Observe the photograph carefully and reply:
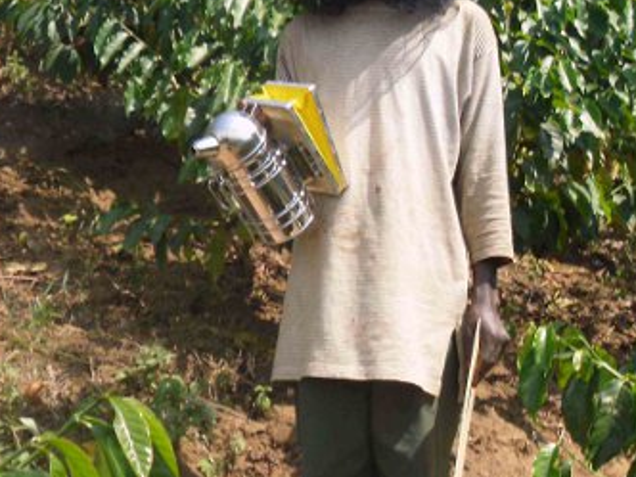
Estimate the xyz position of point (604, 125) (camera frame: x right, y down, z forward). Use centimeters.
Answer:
(84, -33, 531)

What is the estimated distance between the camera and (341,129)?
4.04 meters

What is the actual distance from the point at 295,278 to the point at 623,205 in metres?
2.01

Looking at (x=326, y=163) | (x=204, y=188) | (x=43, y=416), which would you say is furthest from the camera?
(x=204, y=188)

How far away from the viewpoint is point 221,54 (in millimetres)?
5276

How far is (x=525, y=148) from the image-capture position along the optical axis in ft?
17.7

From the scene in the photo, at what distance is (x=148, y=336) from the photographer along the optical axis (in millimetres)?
5272

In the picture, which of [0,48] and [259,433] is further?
[0,48]

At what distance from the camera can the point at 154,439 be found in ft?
6.81

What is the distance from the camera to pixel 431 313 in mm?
3987

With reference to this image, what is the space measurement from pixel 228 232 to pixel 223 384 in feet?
1.53

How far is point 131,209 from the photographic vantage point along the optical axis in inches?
213

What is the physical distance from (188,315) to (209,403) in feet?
1.68

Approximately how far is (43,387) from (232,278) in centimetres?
91

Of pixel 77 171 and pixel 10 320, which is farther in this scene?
pixel 77 171

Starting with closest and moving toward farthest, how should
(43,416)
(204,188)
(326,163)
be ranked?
(326,163) < (43,416) < (204,188)

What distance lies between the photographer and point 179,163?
6.26 meters

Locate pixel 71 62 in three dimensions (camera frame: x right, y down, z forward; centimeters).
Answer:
(-78, -56, 581)

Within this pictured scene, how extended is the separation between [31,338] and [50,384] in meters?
0.22

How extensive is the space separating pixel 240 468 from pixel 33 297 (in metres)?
0.89

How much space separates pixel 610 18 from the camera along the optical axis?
204 inches

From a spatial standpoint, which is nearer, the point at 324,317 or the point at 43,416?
the point at 324,317

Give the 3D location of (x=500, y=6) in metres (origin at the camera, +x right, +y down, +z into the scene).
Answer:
(0.52, -0.66, 5.16)
